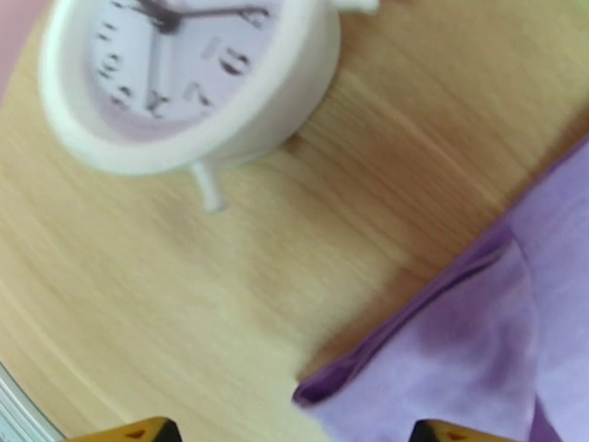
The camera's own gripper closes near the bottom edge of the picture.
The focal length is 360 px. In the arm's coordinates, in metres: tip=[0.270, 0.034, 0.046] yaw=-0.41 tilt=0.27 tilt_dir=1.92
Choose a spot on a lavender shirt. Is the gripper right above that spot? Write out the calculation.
Lavender shirt: pixel (492, 362)
Where the gripper would land: (318, 364)
Offset right in the image ≈ 0.064 m
Offset up in the image ≈ 0.007 m
Image right, in the arm's axes = (cos(yaw), sin(yaw)) = (cos(-0.41), sin(-0.41)) = (0.917, -0.399)
Image up, in the arm's axes = (-sin(yaw), cos(yaw)) = (0.399, 0.917)
Move = offset right × image right + offset up × image up = 0.064 × (0.917, -0.399) + 0.007 × (0.399, 0.917) = (0.061, -0.019) m
New position = tip + move = (0.270, 0.034) + (0.061, -0.019) = (0.331, 0.015) m
Distance to move = √(0.061² + (-0.019)²) = 0.064 m
Lined up (within 0.02 m)? 0.064 ≥ 0.02, so no
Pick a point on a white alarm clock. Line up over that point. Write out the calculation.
White alarm clock: pixel (190, 69)
Where the gripper would land: (318, 364)
Offset right in the image ≈ -0.032 m
Offset up in the image ≈ 0.096 m
Image right, in the arm's axes = (cos(yaw), sin(yaw)) = (cos(-0.41), sin(-0.41)) = (0.917, -0.399)
Image up, in the arm's axes = (-sin(yaw), cos(yaw)) = (0.399, 0.917)
Move = offset right × image right + offset up × image up = -0.032 × (0.917, -0.399) + 0.096 × (0.399, 0.917) = (0.009, 0.101) m
New position = tip + move = (0.270, 0.034) + (0.009, 0.101) = (0.279, 0.135) m
Distance to move = √(0.009² + 0.101²) = 0.101 m
Lined up before moving (within 0.02 m)? 0.101 ≥ 0.02, so no
